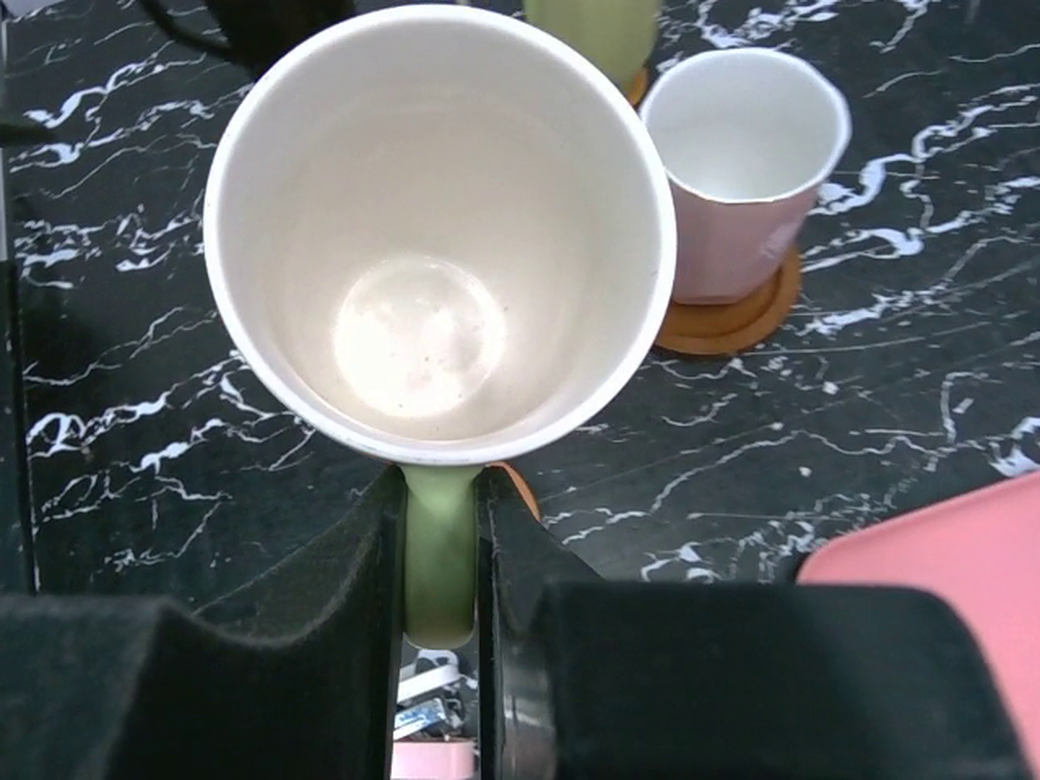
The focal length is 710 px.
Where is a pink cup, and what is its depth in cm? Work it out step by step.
Pixel: (743, 109)
Edge pixels: (733, 49), (773, 273)
Apparent span = √((773 - 733)² + (273 - 49)²) = 228 px
Physical span ≈ 10.3 cm
Depth = focal length · physical span / apparent span = 710 · 10.3 / 228 = 32.1 cm
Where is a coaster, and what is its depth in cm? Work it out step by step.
Pixel: (704, 329)
Edge pixels: (662, 347), (800, 284)
Apparent span = √((800 - 662)² + (347 - 284)²) = 152 px
Physical span ≈ 8.3 cm
Depth = focal length · physical span / apparent span = 710 · 8.3 / 152 = 38.8 cm
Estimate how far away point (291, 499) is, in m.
0.387
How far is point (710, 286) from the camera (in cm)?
34.6
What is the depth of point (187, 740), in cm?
3.8
